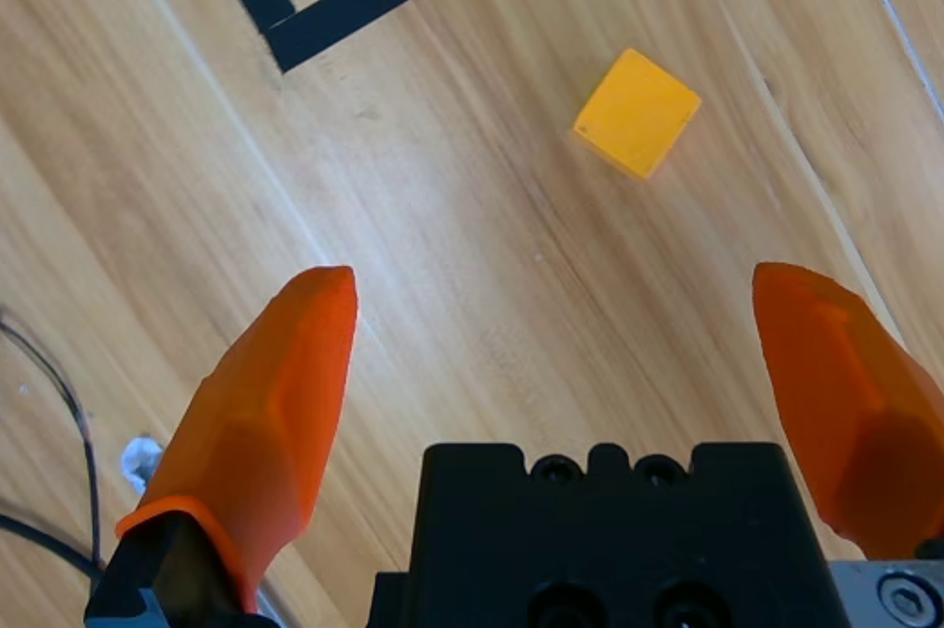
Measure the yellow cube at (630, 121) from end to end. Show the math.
True size ≈ 4.1 cm
Endpoints: (606, 156), (664, 73)
Size in pixels = √((664 − 606)² + (156 − 73)²) = 101 px
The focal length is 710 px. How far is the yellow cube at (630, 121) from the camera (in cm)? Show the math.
Distance = focal length × true size ÷ size in pixels = 710 × 4.1 ÷ 101 = 28.8 cm
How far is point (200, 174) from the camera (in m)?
0.324
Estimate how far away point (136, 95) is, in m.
0.318
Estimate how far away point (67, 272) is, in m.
0.327
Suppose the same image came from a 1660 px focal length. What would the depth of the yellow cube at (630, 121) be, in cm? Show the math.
Distance = focal length × true size ÷ size in pixels = 1660 × 4.1 ÷ 101 = 67.4 cm
